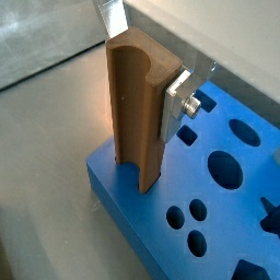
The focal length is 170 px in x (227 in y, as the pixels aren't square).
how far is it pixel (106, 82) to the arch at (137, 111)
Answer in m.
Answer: About 0.233 m, straight-line.
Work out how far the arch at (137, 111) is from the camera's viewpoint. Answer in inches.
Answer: Looks like 5.7 in.
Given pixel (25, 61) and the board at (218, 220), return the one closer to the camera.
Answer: Pretty sure it's the board at (218, 220).
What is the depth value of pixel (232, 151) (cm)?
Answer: About 22.1 cm.
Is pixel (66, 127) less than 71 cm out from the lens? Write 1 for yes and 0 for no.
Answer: 1
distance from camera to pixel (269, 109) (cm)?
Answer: Depth: 31.4 cm.
